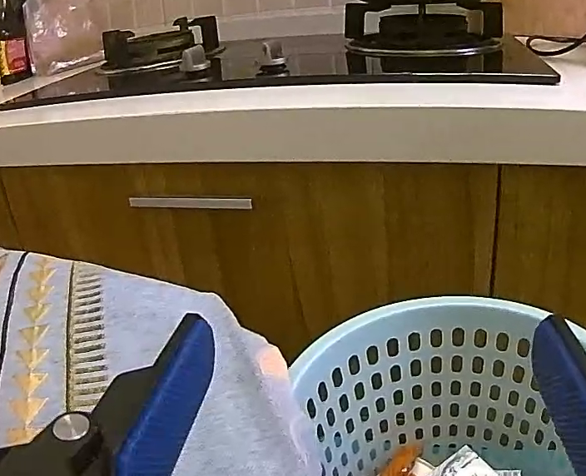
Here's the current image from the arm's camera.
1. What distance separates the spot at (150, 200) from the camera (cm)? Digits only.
52.5
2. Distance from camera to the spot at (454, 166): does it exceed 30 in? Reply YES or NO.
NO
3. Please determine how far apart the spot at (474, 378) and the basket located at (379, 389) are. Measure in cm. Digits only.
9.1
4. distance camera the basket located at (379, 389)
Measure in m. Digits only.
0.461
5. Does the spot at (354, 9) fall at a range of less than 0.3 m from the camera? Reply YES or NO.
NO
